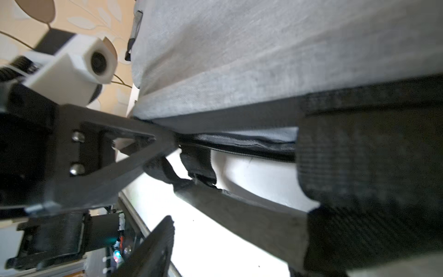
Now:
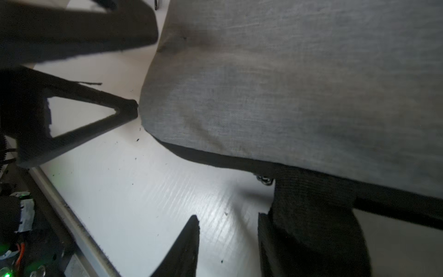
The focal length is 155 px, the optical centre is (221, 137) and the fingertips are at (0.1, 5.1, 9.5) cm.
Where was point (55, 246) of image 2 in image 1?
[133, 234]
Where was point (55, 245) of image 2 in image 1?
[133, 234]
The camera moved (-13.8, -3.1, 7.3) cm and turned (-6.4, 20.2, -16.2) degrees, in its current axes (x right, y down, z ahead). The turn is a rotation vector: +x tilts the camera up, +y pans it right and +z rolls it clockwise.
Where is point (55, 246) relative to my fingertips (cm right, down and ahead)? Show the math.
In image 1: (133, 234)
Lens distortion: small, but non-square pixels can throw off triangulation
Estimated depth ≈ 17.3 cm
Right of the camera ≈ -18.5 cm
Down from the camera ≈ 11.4 cm
From the fingertips = (right, down, depth) - fingertips = (-18.5, 11.4, 17.3) - (0.1, 5.1, 9.5) = (-18.6, 6.3, 7.8) cm
Between the fingers? no
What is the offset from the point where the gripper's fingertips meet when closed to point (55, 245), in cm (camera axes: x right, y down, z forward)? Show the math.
In image 1: (133, 234)
Lens distortion: small, but non-square pixels can throw off triangulation
Estimated depth ≈ 17.4 cm
Right of the camera ≈ -18.6 cm
Down from the camera ≈ 11.3 cm
From the fingertips = (right, down, depth) - fingertips = (-18.6, 11.3, 17.4) - (0.1, 5.1, 9.5) = (-18.7, 6.2, 7.9) cm
Between the fingers? no
